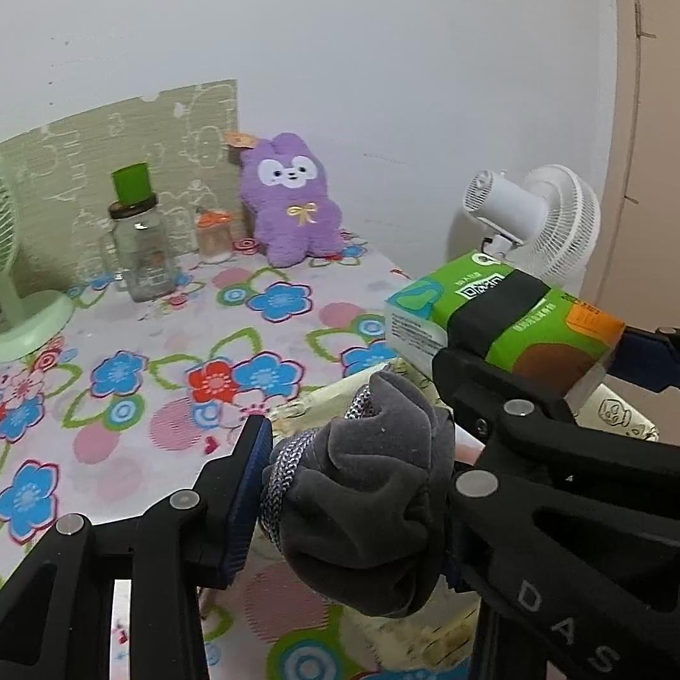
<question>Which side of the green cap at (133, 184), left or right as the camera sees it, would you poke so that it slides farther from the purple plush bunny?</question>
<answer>Right.</answer>
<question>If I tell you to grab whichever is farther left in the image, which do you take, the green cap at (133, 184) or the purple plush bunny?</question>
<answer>The green cap.</answer>
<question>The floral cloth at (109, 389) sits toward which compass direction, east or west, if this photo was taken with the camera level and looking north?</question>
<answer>West.</answer>
